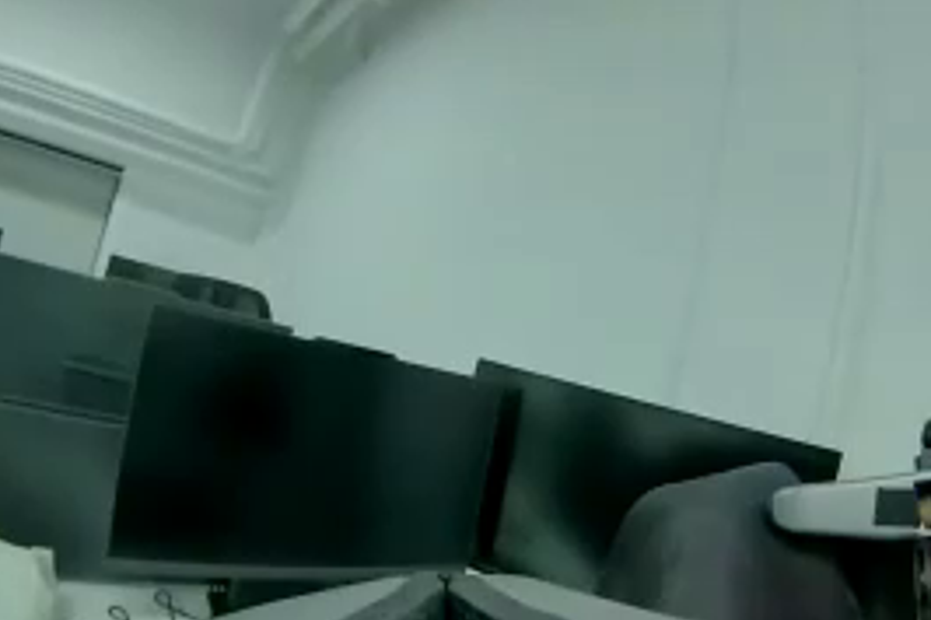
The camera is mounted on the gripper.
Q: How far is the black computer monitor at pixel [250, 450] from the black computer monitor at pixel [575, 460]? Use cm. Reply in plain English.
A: The distance separating the black computer monitor at pixel [250, 450] and the black computer monitor at pixel [575, 460] is roughly 52.1 centimeters.
